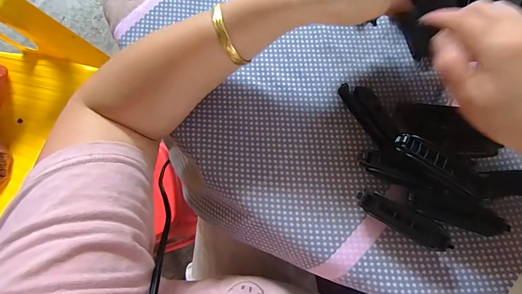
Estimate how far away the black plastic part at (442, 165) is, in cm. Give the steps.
Opposite edges: (394, 142), (479, 192)
Actual size ≈ 7.9 cm
Size in pixels = √((479 − 394)² + (192 − 142)²) = 99 px
Focal length ≈ 300 px
Distance from the camera = focal length × actual size ÷ size in pixels = 300 × 7.9 ÷ 99 = 23.9 cm
